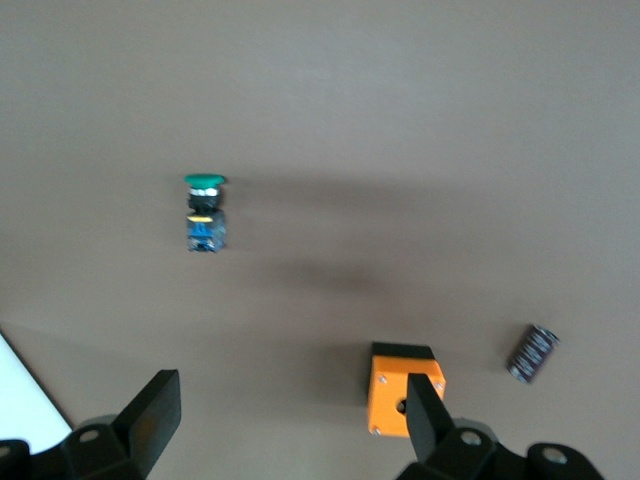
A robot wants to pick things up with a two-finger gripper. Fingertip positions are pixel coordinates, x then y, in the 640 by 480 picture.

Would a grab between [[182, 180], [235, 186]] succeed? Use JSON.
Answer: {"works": true}

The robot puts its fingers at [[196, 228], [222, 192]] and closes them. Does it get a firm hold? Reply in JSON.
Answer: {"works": false, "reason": "too_narrow"}

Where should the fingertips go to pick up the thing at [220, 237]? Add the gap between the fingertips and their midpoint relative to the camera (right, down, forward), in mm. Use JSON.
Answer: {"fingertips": [[185, 208], [232, 213]], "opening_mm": 51, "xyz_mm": [-121, -33, 413]}

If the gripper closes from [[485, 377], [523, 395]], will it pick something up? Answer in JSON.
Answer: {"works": false, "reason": "misses"}

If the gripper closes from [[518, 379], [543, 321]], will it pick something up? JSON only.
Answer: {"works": true}

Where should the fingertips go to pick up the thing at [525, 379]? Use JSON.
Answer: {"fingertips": [[507, 378], [550, 320]]}

